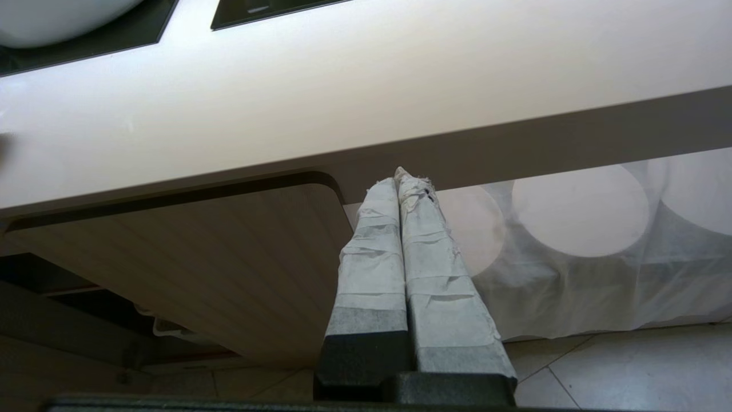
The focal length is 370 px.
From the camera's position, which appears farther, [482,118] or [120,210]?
[120,210]

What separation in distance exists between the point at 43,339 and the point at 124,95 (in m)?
0.738

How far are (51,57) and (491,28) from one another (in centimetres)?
64.8

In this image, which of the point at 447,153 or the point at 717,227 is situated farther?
the point at 717,227

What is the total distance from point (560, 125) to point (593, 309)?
625mm

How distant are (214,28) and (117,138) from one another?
0.711 feet

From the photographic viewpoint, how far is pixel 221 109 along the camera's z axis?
1.322ft

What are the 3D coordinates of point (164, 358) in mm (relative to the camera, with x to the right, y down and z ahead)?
(-630, 462, 1113)

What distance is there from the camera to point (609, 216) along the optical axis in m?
0.697

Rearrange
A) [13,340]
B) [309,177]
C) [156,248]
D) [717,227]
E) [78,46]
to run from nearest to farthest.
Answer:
[309,177] → [156,248] → [78,46] → [717,227] → [13,340]

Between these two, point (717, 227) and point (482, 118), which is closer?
point (482, 118)

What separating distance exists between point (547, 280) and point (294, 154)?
1.866 feet

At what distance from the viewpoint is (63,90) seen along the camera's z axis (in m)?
0.493

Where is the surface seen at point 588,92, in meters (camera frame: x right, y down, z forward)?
(0.196, -0.103, 0.321)

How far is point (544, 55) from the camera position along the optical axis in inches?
14.14

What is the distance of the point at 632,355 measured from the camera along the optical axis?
974 millimetres

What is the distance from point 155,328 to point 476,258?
85.2 cm

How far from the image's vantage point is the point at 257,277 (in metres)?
0.543

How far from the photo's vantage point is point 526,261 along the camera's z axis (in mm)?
697

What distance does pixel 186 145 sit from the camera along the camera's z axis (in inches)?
14.93

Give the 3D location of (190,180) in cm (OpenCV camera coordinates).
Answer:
(-17.5, -2.7, 35.6)

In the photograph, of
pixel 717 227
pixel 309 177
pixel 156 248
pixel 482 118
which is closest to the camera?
pixel 482 118

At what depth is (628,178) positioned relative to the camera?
72.7 cm
